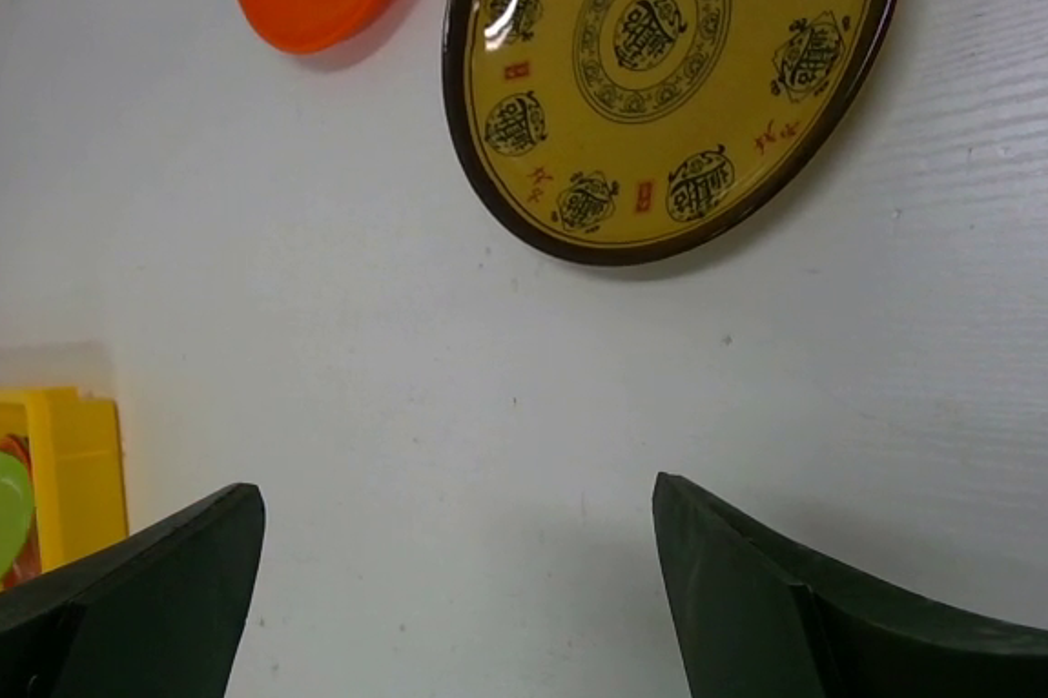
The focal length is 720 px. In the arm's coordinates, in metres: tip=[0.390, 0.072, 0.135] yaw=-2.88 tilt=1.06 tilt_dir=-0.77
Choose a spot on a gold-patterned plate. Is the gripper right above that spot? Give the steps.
Gold-patterned plate: at (635, 101)
Spot straight below the gripper: (695, 453)
Error right in the picture ≈ -0.013 m
Error up in the picture ≈ 0.111 m
Picture right, in the arm's axes = (cos(yaw), sin(yaw)) = (cos(-2.88), sin(-2.88)) = (-0.966, -0.259)
Picture up, in the arm's axes = (-sin(yaw), cos(yaw)) = (0.259, -0.966)
Move = error right × picture right + error up × picture up = -0.013 × (-0.966, -0.259) + 0.111 × (0.259, -0.966) = (0.041, -0.104) m
New position = tip + move = (0.390, 0.072) + (0.041, -0.104) = (0.431, -0.032) m
Length of the move = √(0.041² + (-0.104)²) = 0.112 m
Lined up (within 0.02 m)? 0.112 ≥ 0.02, so no
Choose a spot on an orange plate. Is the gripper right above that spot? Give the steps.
Orange plate: at (303, 4)
Spot straight below the gripper: (695, 453)
Error right in the picture ≈ -0.173 m
Error up in the picture ≈ 0.195 m
Picture right, in the arm's axes = (cos(yaw), sin(yaw)) = (cos(-2.88), sin(-2.88)) = (-0.966, -0.259)
Picture up, in the arm's axes = (-sin(yaw), cos(yaw)) = (0.259, -0.966)
Move = error right × picture right + error up × picture up = -0.173 × (-0.966, -0.259) + 0.195 × (0.259, -0.966) = (0.218, -0.144) m
New position = tip + move = (0.390, 0.072) + (0.218, -0.144) = (0.608, -0.072) m
Length of the move = √(0.218² + (-0.144)²) = 0.261 m
Lined up (within 0.02 m)? 0.261 ≥ 0.02, so no
